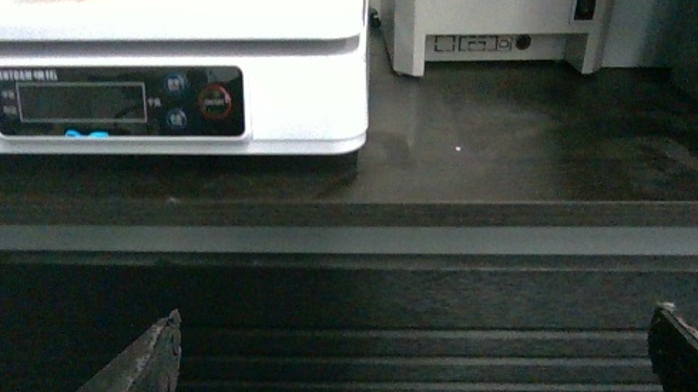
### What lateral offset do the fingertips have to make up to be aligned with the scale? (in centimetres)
7.5 centimeters to the left

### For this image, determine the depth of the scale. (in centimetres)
29.2 centimeters

